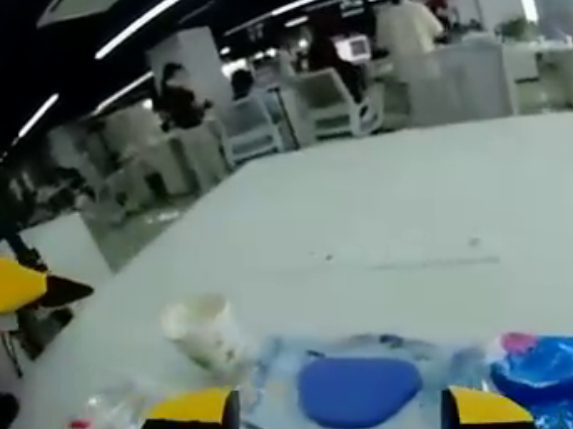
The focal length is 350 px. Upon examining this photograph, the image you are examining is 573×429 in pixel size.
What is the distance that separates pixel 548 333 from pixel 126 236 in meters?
4.03

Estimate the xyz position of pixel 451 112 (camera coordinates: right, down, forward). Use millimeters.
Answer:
(698, -451, 1357)

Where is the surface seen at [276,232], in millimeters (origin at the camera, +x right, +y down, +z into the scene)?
(-18, 32, 622)

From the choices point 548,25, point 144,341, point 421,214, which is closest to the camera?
point 144,341

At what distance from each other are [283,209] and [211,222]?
190 millimetres

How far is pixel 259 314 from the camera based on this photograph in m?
0.42

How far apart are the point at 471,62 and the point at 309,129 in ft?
5.48

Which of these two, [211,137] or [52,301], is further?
[211,137]

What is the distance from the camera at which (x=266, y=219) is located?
27.28 inches

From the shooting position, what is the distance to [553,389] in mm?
170

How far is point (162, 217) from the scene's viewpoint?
12.382 ft

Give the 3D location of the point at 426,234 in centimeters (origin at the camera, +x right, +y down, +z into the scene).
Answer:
(18.9, 2.6, 45.0)

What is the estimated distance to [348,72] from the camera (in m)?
2.45

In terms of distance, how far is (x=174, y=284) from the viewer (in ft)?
1.91

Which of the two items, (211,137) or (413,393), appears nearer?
(413,393)

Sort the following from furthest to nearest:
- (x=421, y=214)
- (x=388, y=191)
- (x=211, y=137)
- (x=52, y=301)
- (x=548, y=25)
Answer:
(x=548, y=25)
(x=211, y=137)
(x=388, y=191)
(x=421, y=214)
(x=52, y=301)

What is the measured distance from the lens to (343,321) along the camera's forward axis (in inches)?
14.25

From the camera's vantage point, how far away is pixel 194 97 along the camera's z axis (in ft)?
11.08

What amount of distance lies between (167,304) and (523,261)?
505 mm

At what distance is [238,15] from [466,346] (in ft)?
19.49

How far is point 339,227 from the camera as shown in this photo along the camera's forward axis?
1.817 feet

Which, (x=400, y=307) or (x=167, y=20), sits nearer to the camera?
(x=400, y=307)

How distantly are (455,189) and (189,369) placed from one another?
0.48 meters
